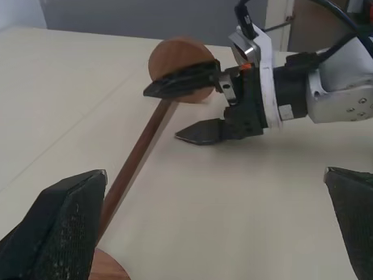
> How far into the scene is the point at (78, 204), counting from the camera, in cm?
Roughly 7.8cm from the viewpoint.
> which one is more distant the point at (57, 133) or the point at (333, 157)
My answer is the point at (57, 133).
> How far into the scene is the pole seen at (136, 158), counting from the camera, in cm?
Somewhere near 31.9cm.
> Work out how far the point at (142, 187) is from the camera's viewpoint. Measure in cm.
28.6cm from the camera.
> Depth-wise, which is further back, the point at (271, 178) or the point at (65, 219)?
The point at (271, 178) is the more distant one.
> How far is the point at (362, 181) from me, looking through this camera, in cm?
Looks like 8.1cm.
